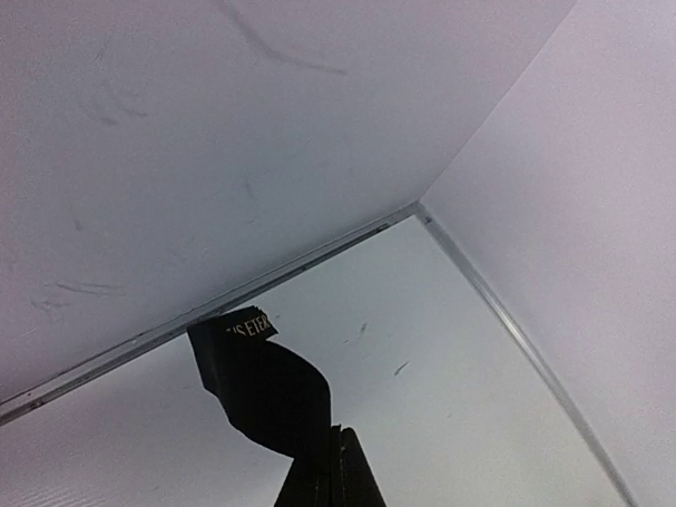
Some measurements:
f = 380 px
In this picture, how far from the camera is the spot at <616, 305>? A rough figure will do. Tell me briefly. That's 40 cm.
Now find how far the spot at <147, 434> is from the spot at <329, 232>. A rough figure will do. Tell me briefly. 30 cm
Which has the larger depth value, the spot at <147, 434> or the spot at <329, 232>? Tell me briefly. The spot at <329, 232>, it's more distant.
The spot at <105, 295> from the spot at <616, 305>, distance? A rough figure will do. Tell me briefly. approx 56 cm
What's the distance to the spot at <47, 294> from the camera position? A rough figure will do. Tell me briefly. 20 cm, roughly.
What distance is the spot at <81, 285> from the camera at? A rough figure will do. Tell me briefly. 22 cm or so.
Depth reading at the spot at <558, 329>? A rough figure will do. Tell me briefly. It's roughly 48 cm from the lens.
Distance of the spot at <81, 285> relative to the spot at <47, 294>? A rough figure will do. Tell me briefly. Best guess: 3 cm.
